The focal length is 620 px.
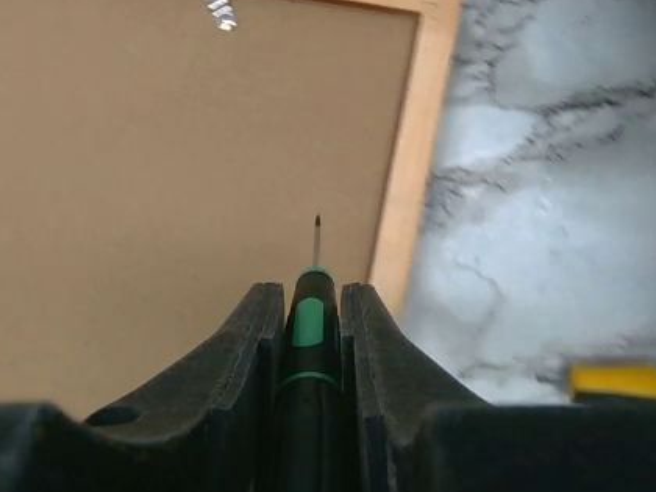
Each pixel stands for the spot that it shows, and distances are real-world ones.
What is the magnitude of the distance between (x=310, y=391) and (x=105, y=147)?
17.9cm

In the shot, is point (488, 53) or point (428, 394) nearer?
point (428, 394)

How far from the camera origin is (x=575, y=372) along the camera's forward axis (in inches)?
9.13

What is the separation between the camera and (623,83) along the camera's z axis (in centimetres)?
23.8

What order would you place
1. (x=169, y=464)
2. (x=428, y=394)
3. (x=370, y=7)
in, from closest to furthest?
(x=169, y=464), (x=428, y=394), (x=370, y=7)

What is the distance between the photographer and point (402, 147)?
230 millimetres

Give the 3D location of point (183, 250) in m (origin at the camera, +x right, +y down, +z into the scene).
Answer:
(-0.058, 0.002, 0.248)

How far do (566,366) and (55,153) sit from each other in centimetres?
22.4

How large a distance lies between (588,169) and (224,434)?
0.695 feet

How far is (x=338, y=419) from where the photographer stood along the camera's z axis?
0.106 m

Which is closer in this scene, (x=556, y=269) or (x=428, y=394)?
(x=428, y=394)

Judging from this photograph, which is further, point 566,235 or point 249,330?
point 566,235

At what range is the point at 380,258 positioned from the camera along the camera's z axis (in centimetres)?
23.0

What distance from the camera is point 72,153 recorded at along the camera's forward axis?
25.3cm

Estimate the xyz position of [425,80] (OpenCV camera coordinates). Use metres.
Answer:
(0.037, -0.063, 0.229)

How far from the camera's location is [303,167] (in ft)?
0.794

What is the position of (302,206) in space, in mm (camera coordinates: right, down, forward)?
(-10, -16, 242)

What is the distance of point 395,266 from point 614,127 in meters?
0.104

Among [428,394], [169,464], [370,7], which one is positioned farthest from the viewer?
[370,7]

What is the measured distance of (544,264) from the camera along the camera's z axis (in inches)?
9.50

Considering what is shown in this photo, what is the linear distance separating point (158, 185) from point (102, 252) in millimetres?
36

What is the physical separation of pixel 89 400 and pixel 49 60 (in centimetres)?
14.1

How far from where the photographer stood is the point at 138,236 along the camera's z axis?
250 millimetres
